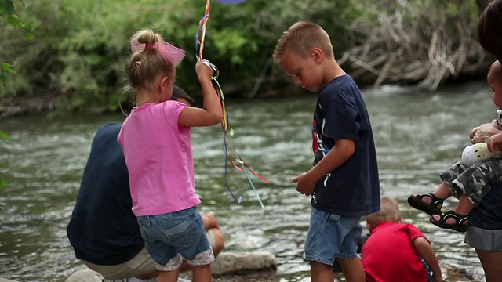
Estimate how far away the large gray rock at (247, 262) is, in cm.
833.6
